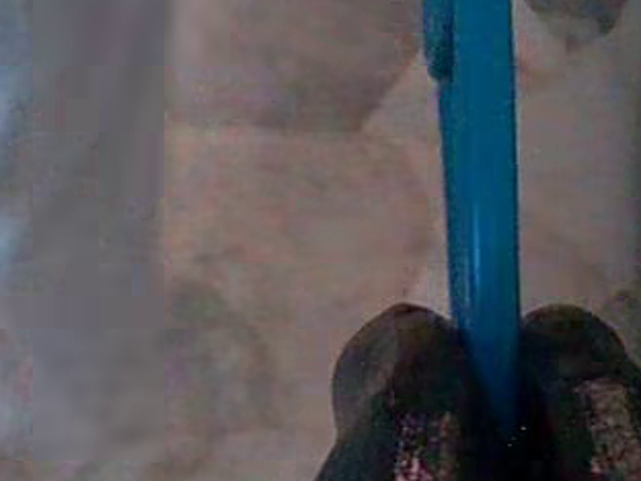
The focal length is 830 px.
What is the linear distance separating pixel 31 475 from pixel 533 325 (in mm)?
655

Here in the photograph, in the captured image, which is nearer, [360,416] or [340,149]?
[360,416]

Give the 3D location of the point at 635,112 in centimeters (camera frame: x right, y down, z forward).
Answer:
(34.4, -14.0, 86.4)

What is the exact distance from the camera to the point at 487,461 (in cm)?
6.8

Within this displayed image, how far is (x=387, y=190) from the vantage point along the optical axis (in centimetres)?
80.8

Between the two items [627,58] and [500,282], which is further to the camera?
[627,58]

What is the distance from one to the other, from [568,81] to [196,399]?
51.4cm

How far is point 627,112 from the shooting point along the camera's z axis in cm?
86.5

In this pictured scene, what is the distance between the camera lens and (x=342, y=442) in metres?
0.070

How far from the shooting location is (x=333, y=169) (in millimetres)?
811

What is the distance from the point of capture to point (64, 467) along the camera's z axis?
66.8 centimetres

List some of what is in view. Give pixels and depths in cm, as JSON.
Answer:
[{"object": "blue bar", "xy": [479, 173], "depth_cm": 8.7}]

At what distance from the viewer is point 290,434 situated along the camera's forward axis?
69.5cm

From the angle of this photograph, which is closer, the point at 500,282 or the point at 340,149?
the point at 500,282

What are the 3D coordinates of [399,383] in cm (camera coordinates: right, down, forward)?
(0.7, 1.3, 7.2)

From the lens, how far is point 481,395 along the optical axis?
0.249 feet

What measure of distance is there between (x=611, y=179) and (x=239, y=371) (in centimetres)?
43.2

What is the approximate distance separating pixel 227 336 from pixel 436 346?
66.3cm
